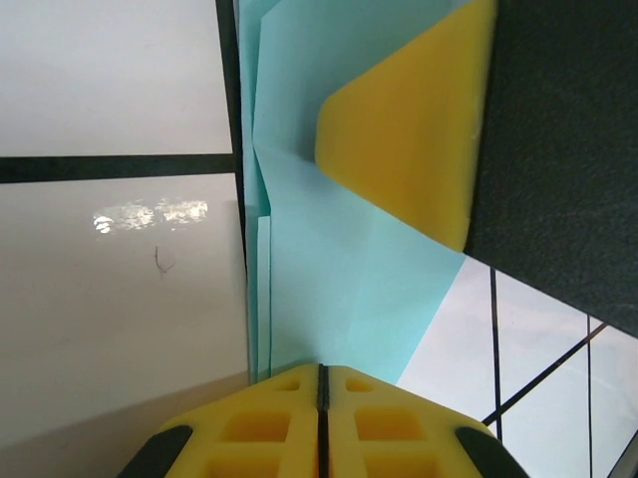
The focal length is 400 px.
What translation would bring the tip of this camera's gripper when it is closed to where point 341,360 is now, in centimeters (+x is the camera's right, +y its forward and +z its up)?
(0.5, 0.9, 0.3)

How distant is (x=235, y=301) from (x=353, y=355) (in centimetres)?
3.9

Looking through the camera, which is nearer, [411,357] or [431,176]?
[431,176]

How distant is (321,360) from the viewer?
99mm

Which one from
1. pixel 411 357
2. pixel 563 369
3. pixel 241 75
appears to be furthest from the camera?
pixel 563 369

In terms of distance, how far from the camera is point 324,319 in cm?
9.9

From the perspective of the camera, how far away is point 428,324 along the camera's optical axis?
0.12m

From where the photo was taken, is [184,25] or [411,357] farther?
[411,357]

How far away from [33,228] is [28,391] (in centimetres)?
2.6

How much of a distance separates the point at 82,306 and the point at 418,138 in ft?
0.20

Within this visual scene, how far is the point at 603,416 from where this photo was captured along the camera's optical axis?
0.24 meters

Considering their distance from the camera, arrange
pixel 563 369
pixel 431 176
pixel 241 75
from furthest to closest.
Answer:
pixel 563 369 → pixel 241 75 → pixel 431 176

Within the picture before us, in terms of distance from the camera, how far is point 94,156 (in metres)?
0.07

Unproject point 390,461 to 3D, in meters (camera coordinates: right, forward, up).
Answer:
(0.011, 0.057, -0.032)

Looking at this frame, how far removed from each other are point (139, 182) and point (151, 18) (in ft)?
0.10

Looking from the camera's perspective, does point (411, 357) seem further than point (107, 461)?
Yes

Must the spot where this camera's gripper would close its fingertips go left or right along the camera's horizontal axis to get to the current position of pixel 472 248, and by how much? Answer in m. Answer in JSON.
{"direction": "right", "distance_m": 0.021}

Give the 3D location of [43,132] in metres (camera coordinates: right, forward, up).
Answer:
(-0.043, 0.062, 0.017)

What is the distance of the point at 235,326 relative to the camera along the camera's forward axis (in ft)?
0.28

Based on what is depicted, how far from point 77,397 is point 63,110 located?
0.05 metres

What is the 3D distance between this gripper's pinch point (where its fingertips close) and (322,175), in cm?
5.0

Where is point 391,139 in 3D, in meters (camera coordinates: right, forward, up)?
(0.012, 0.065, 0.017)

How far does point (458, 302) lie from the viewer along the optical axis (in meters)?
0.14

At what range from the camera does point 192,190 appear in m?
0.08

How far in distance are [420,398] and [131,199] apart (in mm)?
64

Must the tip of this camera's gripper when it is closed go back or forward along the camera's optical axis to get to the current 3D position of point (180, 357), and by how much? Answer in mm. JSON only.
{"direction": "back", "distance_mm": 17}

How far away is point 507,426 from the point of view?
161 millimetres
